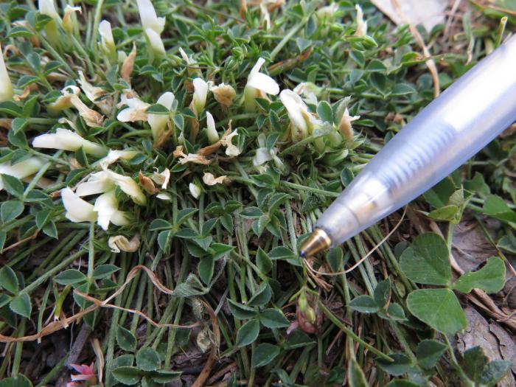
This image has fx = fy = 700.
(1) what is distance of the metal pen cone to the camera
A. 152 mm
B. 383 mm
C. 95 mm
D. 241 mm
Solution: C. 95 mm
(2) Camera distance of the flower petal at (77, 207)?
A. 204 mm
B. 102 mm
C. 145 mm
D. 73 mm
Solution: B. 102 mm
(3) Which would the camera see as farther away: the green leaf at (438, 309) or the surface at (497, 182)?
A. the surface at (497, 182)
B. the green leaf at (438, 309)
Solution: A. the surface at (497, 182)
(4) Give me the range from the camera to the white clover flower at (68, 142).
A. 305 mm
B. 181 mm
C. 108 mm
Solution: C. 108 mm
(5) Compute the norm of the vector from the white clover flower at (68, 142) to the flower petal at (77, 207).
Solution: 12 mm
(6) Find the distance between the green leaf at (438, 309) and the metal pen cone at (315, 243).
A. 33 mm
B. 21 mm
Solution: B. 21 mm
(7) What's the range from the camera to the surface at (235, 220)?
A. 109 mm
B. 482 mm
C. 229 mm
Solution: A. 109 mm
